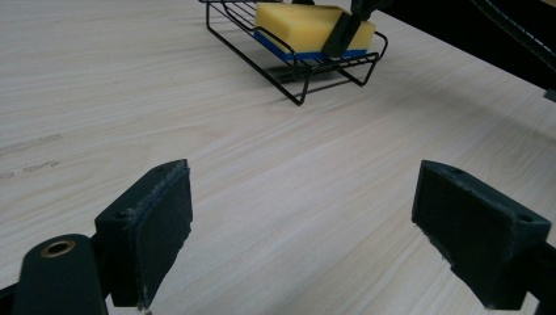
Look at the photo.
depth at the point at (x=399, y=226) (mm): 206
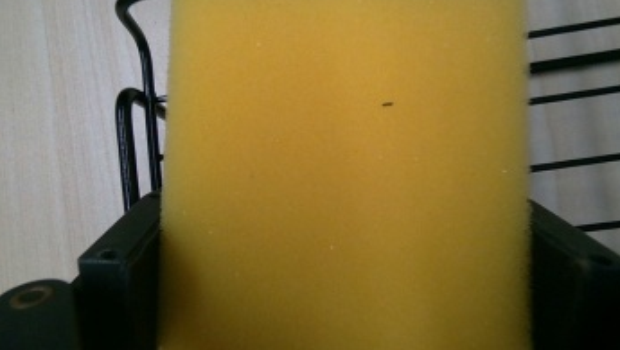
depth at the sponge seen at (x=344, y=185) (mm): 72
